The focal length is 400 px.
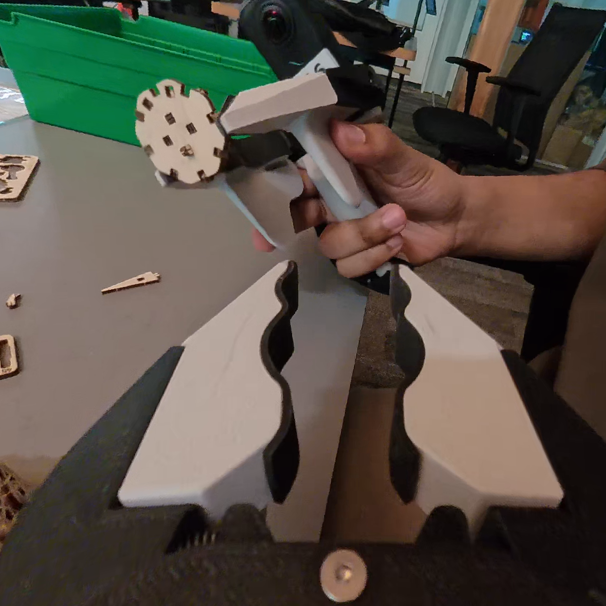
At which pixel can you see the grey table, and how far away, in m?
(123, 220), 0.334 m

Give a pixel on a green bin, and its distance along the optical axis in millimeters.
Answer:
[108,77], 420 millimeters

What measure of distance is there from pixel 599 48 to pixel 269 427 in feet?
17.528

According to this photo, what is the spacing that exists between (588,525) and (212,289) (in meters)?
0.248

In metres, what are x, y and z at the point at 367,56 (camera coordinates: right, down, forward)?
(0.249, -0.888, 1.412)

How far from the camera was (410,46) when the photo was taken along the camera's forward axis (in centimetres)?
188.3

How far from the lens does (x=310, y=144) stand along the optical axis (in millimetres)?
170

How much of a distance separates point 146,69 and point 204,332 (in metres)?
0.400

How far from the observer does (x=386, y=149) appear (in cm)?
20.1

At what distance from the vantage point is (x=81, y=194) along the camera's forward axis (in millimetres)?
361

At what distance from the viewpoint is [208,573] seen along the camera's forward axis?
0.052 meters

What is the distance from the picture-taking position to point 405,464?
0.073 m

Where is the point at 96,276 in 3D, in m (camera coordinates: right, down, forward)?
(-0.128, -0.018, 0.274)

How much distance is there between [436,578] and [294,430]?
1.69 inches

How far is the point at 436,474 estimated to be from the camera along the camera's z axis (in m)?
0.065

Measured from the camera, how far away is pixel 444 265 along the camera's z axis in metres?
1.863
